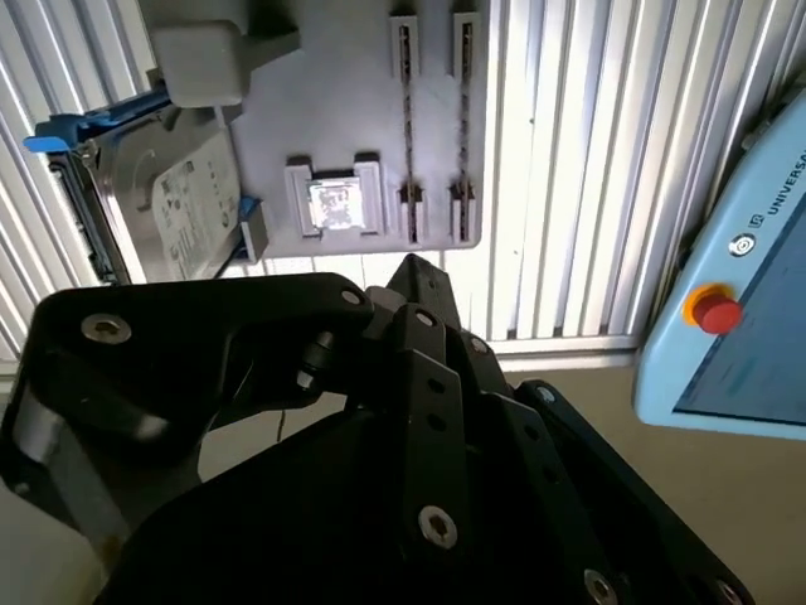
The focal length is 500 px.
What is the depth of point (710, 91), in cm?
32.2
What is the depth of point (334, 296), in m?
0.109
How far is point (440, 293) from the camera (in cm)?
14.5
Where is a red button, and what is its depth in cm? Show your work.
Pixel: (718, 314)
Opposite edges: (717, 294), (717, 334)
Span in pixels = 334 - 294 = 40 px
Real span ≈ 2.9 cm
Distance = focal length · real span / span in pixels = 500 · 2.9 / 40 = 36.2 cm
